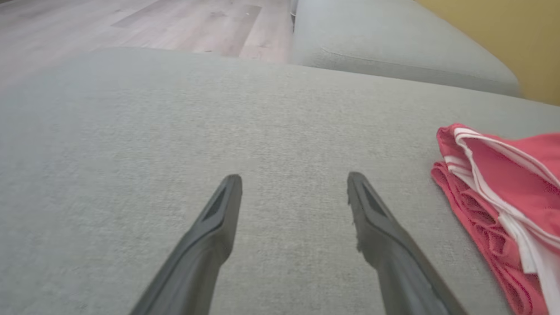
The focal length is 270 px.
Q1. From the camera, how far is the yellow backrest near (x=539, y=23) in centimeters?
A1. 65.0

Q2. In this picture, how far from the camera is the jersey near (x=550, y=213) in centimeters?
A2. 17.7

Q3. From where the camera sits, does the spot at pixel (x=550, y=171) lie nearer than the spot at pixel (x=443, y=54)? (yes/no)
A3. yes

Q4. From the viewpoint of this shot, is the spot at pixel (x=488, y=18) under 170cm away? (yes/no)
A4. yes

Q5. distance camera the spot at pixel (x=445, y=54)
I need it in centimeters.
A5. 63.6

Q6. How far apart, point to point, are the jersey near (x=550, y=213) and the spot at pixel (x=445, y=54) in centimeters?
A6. 58.3

